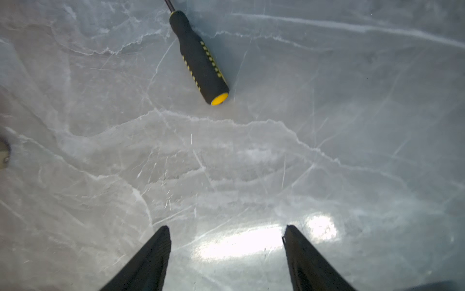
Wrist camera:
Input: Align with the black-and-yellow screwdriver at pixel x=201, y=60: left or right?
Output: Left, judging by the image.
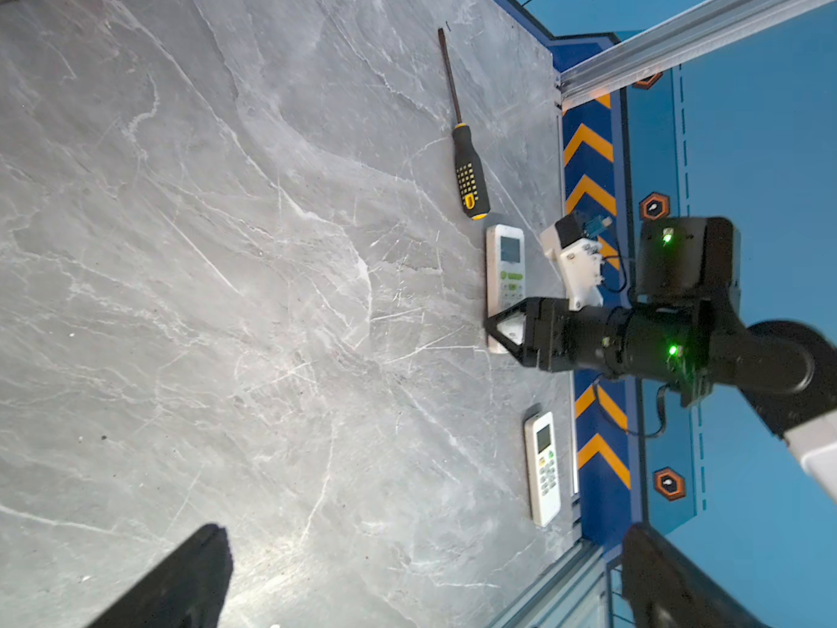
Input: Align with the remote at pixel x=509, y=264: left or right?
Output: Right, judging by the image.
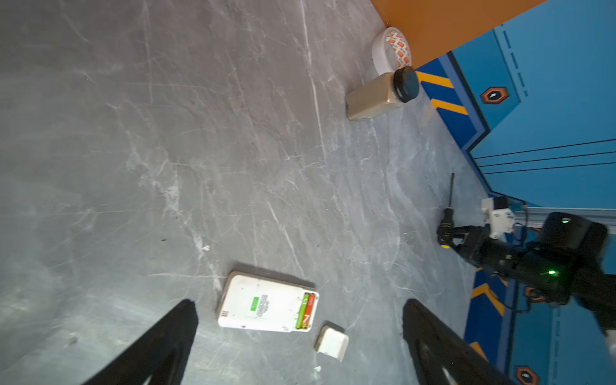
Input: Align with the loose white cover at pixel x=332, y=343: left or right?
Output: Right, judging by the image.
